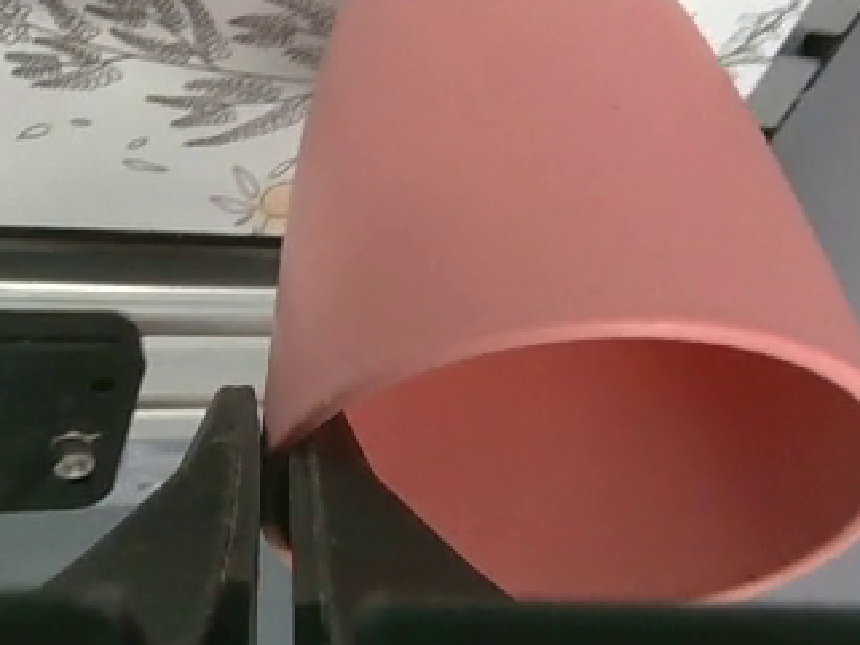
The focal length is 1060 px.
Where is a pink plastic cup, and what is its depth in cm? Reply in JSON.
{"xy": [561, 293], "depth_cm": 10.4}
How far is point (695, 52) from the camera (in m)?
0.143
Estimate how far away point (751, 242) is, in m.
0.112
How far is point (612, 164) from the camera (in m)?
0.118
